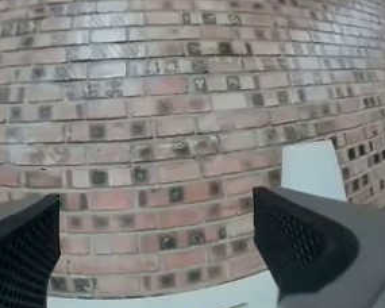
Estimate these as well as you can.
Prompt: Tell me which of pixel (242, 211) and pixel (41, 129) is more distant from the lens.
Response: pixel (242, 211)

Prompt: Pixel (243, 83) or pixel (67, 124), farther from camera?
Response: pixel (243, 83)

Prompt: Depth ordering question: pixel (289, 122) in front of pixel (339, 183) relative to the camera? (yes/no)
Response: no

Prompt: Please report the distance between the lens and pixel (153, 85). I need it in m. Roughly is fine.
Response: 0.55 m

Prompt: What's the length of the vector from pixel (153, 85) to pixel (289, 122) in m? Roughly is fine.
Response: 0.46 m

